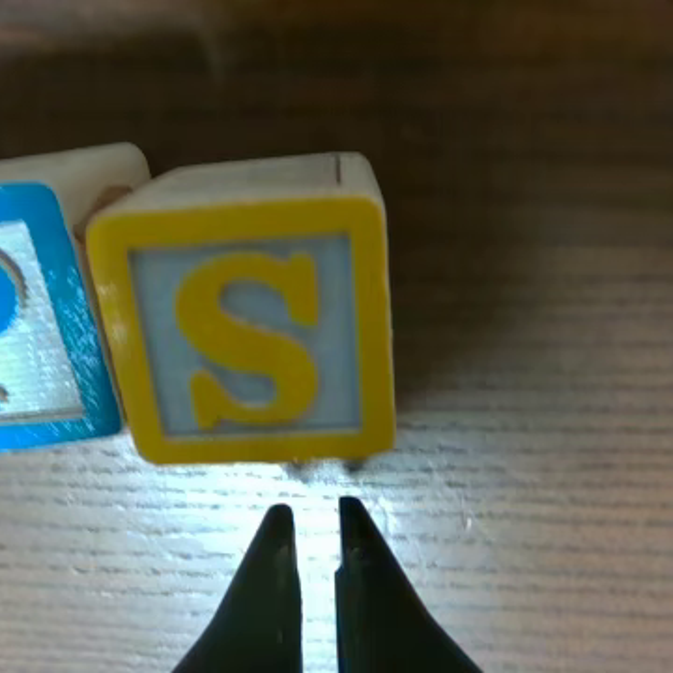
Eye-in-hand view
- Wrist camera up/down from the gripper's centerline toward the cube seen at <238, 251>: up
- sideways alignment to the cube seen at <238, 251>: left 0.6 centimetres
